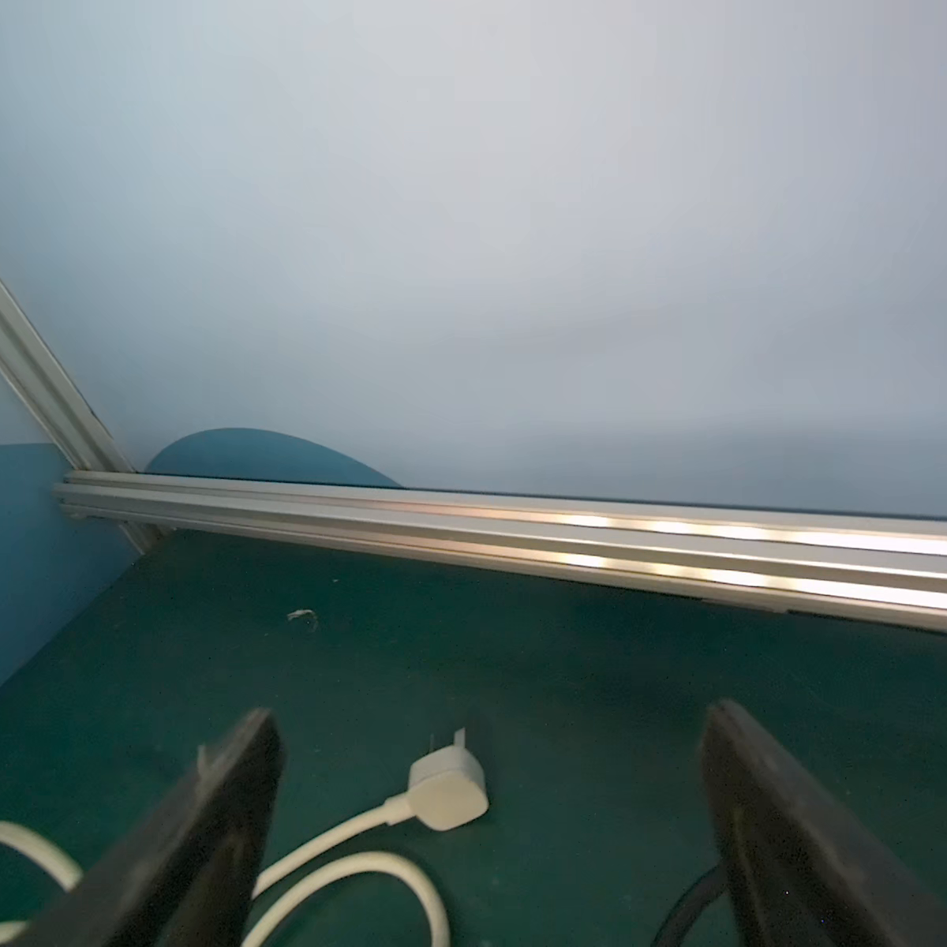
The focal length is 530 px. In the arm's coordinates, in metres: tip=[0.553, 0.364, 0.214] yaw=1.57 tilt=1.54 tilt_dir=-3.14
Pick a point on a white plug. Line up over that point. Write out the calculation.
White plug: at (447, 793)
Going straight down, the gripper lands: below the image
Error right in the image: about -0.065 m
Error up in the image: about 0.097 m
Image right, in the arm's axes = (cos(yaw), sin(yaw)) = (cos(1.57), sin(1.57)) = (0.001, 1.000)
Image up, in the arm's axes = (-sin(yaw), cos(yaw)) = (-1.000, 0.001)
Move = error right * image right + error up * image up = -0.065 * (0.001, 1.000) + 0.097 * (-1.000, 0.001) = (-0.097, -0.065) m
Target = tip + move = (0.553, 0.364) + (-0.097, -0.065) = (0.456, 0.299) m
Distance to move = sqrt((-0.097)^2 + (-0.065)^2) = 0.117 m
Already lined up (within 0.02 m)? 0.117 >= 0.02, so no
